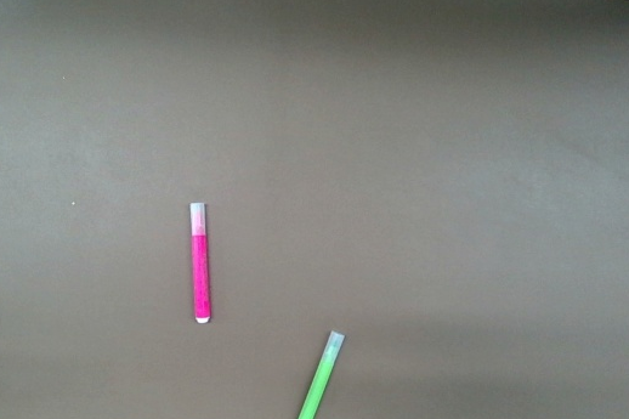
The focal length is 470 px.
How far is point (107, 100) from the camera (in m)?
0.509
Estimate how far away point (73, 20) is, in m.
0.501
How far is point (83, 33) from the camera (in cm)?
50.2
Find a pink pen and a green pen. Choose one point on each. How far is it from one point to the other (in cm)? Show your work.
Pink pen: at (198, 262), depth ≈ 51.8 cm
Green pen: at (318, 388), depth ≈ 52.6 cm
Offset in the image plane ≈ 19.3 cm
Depth offset = 52.6 − 51.8 = 0.8 cm
Total distance = √(offset in the image plane² + depth offset²) = √(19.3² + 0.8²) = 19.3 cm
